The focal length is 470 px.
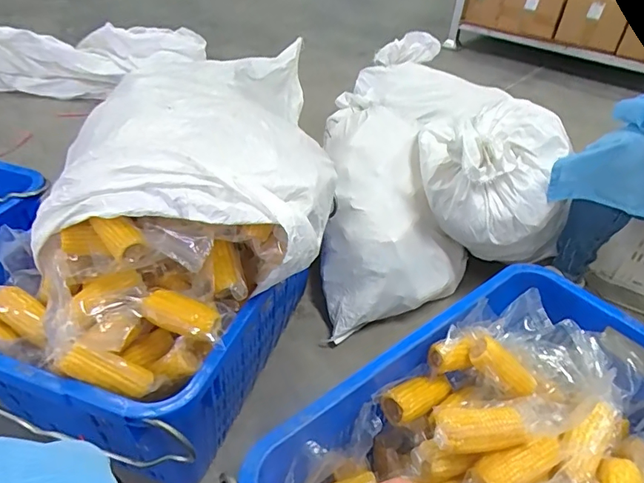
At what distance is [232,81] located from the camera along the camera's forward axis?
34.73 inches

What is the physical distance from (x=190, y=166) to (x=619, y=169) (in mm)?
746

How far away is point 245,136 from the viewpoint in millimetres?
668

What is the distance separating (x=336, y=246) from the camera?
1.039 m

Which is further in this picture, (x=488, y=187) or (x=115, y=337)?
(x=488, y=187)

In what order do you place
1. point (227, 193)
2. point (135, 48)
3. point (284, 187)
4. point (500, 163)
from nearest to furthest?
point (227, 193)
point (284, 187)
point (500, 163)
point (135, 48)

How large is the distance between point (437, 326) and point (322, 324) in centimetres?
40.5

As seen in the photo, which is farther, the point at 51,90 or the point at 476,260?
the point at 51,90

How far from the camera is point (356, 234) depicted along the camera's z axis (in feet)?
3.350

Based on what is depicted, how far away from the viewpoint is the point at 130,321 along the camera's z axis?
0.617 m

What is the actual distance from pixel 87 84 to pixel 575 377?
154.4cm

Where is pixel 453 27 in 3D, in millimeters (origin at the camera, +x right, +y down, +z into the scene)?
(710, -1162, 2535)

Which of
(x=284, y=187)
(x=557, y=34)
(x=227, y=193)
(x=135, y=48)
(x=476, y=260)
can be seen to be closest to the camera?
(x=227, y=193)

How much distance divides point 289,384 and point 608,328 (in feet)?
1.905

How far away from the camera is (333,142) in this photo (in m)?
1.199

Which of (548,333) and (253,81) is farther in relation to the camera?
(253,81)

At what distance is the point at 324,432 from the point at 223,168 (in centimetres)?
36.5

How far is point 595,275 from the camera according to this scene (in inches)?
47.31

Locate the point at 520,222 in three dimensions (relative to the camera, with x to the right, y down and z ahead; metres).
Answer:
(0.407, -0.039, 0.958)

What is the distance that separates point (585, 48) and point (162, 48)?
1963 mm

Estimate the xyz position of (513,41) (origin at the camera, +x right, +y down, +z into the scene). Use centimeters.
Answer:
(100.4, -105.2, 245.7)

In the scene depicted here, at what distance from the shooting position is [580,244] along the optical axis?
1.007 metres

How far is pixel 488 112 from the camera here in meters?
1.068
